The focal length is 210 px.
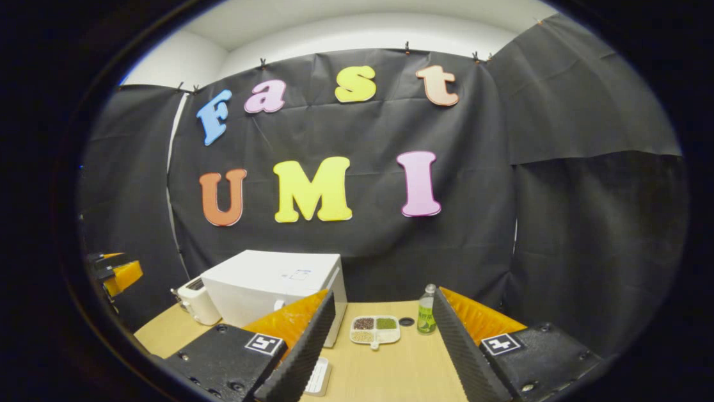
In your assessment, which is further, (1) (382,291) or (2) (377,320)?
(1) (382,291)

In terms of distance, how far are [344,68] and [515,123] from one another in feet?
2.855

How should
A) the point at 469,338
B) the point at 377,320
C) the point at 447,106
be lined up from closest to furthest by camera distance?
the point at 469,338
the point at 377,320
the point at 447,106

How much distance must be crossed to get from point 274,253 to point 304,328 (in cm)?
75.3

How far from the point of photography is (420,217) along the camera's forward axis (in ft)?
2.678

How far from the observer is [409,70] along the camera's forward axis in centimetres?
80.9

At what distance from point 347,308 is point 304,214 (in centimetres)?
48.7

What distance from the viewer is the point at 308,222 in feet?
2.902

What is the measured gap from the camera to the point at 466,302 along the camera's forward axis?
0.107 m

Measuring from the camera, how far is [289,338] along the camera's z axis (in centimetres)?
7.8

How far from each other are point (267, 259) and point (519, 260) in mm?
1054

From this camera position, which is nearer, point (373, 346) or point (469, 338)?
point (469, 338)

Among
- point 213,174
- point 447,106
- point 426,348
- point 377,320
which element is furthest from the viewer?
point 213,174

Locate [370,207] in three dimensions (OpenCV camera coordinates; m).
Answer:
(0.057, 0.029, 0.860)

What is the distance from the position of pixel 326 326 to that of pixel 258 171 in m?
0.928

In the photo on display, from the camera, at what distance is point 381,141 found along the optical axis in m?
0.850

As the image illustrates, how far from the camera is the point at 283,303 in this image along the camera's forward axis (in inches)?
17.11

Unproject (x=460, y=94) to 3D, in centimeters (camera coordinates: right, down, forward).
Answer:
(46.3, -58.0, 75.5)

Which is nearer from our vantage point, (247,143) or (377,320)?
(377,320)

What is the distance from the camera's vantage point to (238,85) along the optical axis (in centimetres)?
88.1

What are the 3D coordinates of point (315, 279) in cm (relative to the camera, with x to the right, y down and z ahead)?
(-11.6, 23.8, 51.4)

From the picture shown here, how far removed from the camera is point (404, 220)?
823 mm

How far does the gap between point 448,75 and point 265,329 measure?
1.139 meters
